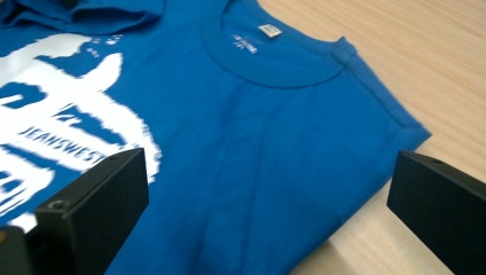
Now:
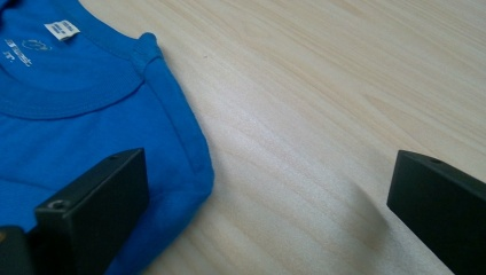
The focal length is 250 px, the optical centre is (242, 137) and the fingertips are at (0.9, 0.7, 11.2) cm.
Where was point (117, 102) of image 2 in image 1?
[325, 81]
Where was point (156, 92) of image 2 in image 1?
[357, 75]
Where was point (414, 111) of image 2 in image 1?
out of view
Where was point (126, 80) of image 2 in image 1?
[326, 67]
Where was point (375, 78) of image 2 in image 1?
out of view
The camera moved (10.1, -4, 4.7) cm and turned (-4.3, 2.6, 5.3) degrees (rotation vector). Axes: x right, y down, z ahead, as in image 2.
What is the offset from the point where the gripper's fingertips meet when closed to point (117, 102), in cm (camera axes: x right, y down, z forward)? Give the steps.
In image 1: (325, 81)
Lens distortion: small
Corrected for the turn = (325, 81) rotated by (4.3, -2.6, -5.3) degrees = (308, 55)
Shift in x = 308 − 117 = 191 px
Pixels from centre = 308 − 242 = 66 px
Depth = (focal length × move right − pixels from centre × move ahead) / shift = (250 × 10.1 − 66 × 4.7) / 191 = (2525 − 310.2) / 191 = 2214.8 / 191 = 11.6 cm
Right of the camera = (x − centre x) × depth / focal length = (117 − 242) × 11.6 / 250 = -5.8 cm
Down from the camera = (y − centre y) × depth / focal length = (102 − 137) × 11.6 / 250 = -1.6 cm
From the fingertips = (right, down, depth) − fingertips = (-5.8, -1.6, 11.6) − (0.9, 0.7, 11.2) = (-6.7, -2.3, 0.4) cm
If I closed now, would that point be between the fingertips? no
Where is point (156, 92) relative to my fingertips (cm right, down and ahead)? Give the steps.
In image 1: (357, 75)
Lens distortion: small
Corrected for the turn = (357, 75) rotated by (4.3, -2.6, -5.3) degrees = (339, 46)
Shift in x = 339 − 156 = 183 px
Pixels from centre = 339 − 242 = 97 px
Depth = (focal length × move right − pixels from centre × move ahead) / shift = (250 × 10.1 − 97 × 4.7) / 183 = (2525 − 455.9) / 183 = 2069.1 / 183 = 11.3 cm
Right of the camera = (x − centre x) × depth / focal length = (156 − 242) × 11.3 / 250 = -3.9 cm
Down from the camera = (y − centre y) × depth / focal length = (92 − 137) × 11.3 / 250 = -2.0 cm
From the fingertips = (right, down, depth) − fingertips = (-3.9, -2.0, 11.3) − (0.9, 0.7, 11.2) = (-4.8, -2.7, 0.1) cm
If I closed now, would that point be between the fingertips? no
